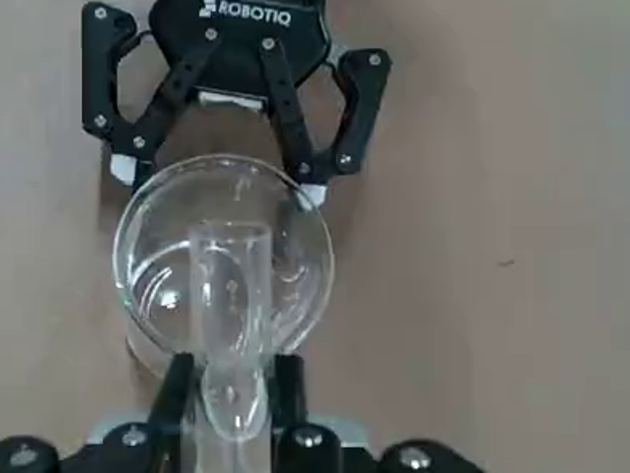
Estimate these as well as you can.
Is the distance from the camera to the point at 132,8 smaller than the distance from the camera to the point at 259,106?
no
What distance is the point at 280,407 from the camera at? Reply in plain English.
Looking through the camera, the point at 280,407 is about 125 mm away.
Need depth of the point at 327,166 from the camera. Reply in plain English.
Relative to the camera, the point at 327,166 sits at a depth of 278 mm.
Tell me the distance between the camera and the point at 391,142. Reply in plain English.
From the lens, the point at 391,142 is about 366 mm away.
